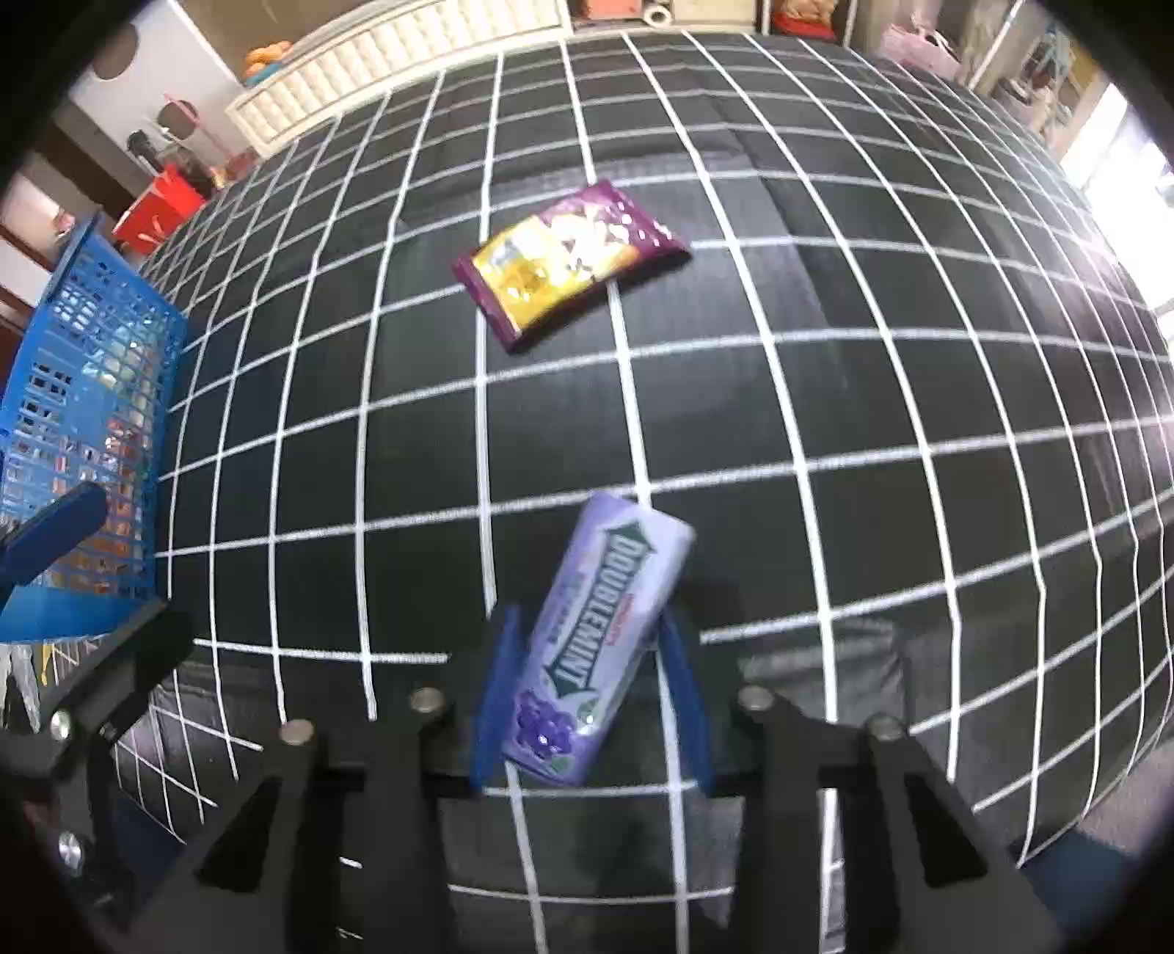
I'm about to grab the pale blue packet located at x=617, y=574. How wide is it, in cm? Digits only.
2.7
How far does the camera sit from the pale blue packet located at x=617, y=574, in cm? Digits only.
10.5
